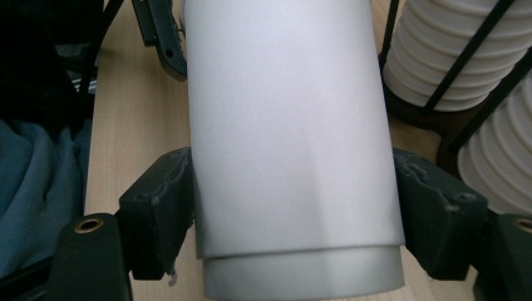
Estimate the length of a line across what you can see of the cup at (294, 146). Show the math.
Physical size ~ 6.2 cm
Opposite edges: (192, 153), (388, 141)
Size in pixels = sqrt((388 - 192)**2 + (153 - 141)**2) = 196 px
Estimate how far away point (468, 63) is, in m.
0.179
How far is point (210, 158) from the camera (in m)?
0.082
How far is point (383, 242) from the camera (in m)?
0.074
